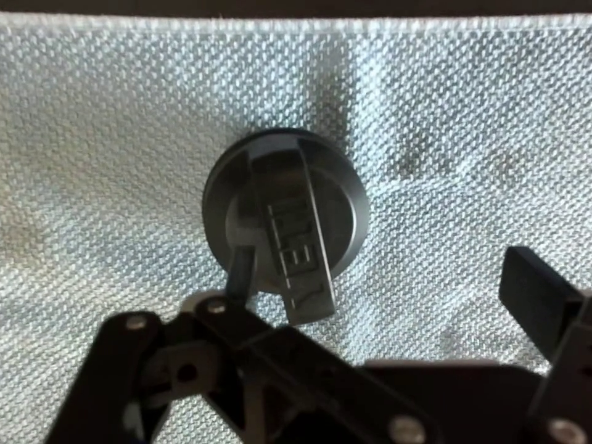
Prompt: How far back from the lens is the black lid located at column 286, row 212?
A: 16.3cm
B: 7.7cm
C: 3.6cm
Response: A

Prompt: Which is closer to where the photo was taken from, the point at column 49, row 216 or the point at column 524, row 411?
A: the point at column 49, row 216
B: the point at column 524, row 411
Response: B

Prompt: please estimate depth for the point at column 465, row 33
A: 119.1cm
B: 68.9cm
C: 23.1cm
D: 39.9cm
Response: C

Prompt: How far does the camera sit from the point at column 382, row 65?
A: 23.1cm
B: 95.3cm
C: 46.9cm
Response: A

